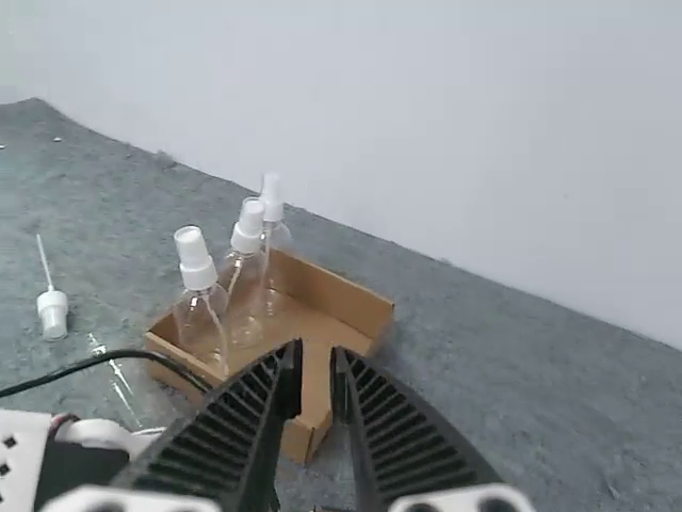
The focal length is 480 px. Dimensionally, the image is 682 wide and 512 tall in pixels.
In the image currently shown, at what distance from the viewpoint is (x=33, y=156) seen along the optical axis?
0.626 m

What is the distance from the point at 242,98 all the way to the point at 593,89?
0.387m

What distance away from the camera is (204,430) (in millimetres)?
91

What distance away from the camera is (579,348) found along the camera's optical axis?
1.741 ft

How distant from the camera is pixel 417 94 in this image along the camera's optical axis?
1.672 ft

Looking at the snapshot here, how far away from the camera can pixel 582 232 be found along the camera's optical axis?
0.526 metres

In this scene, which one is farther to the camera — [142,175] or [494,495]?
[142,175]

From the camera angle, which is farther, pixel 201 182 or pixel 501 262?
pixel 201 182

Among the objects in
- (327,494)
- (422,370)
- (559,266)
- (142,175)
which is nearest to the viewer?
(327,494)

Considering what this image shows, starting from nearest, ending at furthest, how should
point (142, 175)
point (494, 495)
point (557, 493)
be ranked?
point (494, 495) → point (557, 493) → point (142, 175)

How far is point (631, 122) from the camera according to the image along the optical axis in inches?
17.75

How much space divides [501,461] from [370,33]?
1.388 feet

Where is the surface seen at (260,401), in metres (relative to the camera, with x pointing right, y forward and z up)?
(-0.020, 0.104, -0.031)

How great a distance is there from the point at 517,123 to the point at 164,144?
46.8 cm

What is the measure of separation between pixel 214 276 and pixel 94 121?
19.41 inches

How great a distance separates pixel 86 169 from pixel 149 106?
116 millimetres

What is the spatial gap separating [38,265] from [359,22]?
0.403m

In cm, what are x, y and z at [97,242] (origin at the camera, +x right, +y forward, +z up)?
(-27.4, 52.0, 1.5)

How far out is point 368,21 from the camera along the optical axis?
48.8 centimetres

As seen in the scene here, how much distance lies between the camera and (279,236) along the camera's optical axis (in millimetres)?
442

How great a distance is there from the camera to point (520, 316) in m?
0.554

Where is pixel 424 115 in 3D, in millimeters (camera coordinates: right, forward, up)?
(79, 518, 152)

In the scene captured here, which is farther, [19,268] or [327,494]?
[19,268]
